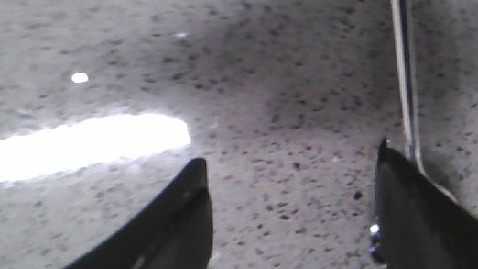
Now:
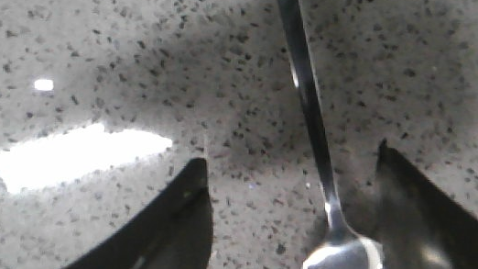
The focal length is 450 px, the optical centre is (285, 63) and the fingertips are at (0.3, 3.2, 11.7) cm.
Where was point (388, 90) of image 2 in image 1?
[465, 65]
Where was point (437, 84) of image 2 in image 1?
out of view
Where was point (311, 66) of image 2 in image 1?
[396, 41]
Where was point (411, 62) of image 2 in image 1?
out of view
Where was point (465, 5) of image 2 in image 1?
out of view
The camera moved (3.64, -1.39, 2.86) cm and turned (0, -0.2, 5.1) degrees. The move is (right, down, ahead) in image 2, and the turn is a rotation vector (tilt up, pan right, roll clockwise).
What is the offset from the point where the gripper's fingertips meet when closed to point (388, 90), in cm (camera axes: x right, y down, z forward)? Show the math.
In image 1: (465, 65)
Lens distortion: small
Corrected for the turn = (465, 65) rotated by (0, 0.2, -5.1) degrees = (466, 49)
Shift in x = 466 − 388 = 78 px
Pixels from centre = 466 − 285 = 181 px
Depth = (focal length × move right − pixels from centre × move ahead) / shift = (450 × 3.64 − 181 × 2.86) / 78 = (1638 − 517.66) / 78 = 1120.34 / 78 = 14.4 cm
Right of the camera = (x − centre x) × depth / focal length = (388 − 285) × 14.4 / 450 = 3.3 cm
Down from the camera = (y − centre y) × depth / focal length = (90 − 63) × 14.4 / 450 = 0.9 cm
From the fingertips = (right, down, depth) − fingertips = (3.3, 0.9, 14.4) − (0.3, 3.2, 11.7) = (3.0, -2.3, 2.7) cm
Between the fingers? no
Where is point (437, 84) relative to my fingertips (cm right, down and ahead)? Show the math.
In image 1: out of view, so can't triangulate
Estimated depth ≈ 14.6 cm
Right of the camera = (x − centre x) × depth / focal length = (437 − 285) × 14.6 / 450 = 4.9 cm
Down from the camera = (y − centre y) × depth / focal length = (84 − 63) × 14.6 / 450 = 0.7 cm
From the fingertips = (right, down, depth) − fingertips = (4.9, 0.7, 14.6) − (0.3, 3.2, 11.7) = (4.6, -2.5, 2.9) cm
Between the fingers? no
